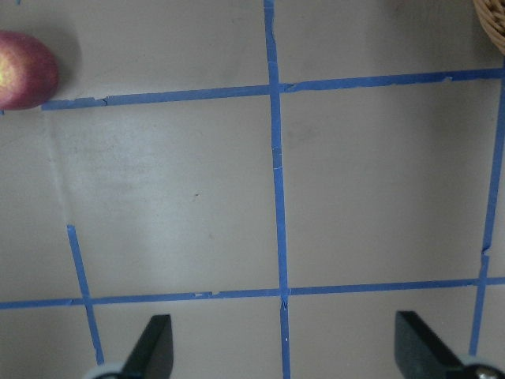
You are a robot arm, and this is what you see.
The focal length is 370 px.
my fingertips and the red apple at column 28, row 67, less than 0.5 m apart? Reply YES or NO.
YES
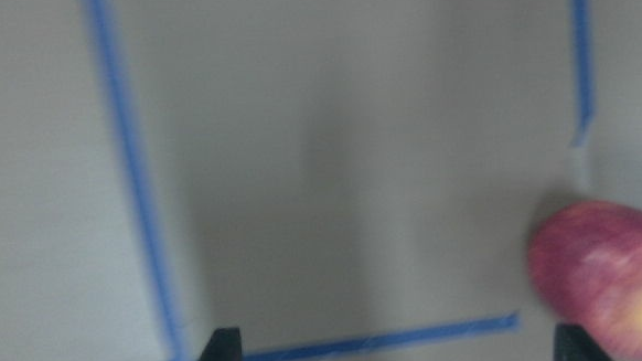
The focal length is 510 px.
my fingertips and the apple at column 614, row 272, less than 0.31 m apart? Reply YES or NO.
YES
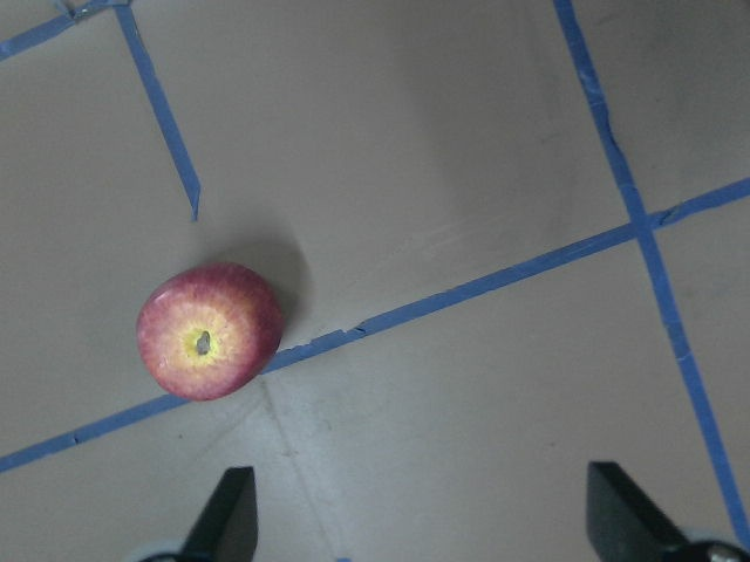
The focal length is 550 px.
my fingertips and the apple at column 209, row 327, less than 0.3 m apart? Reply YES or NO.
YES
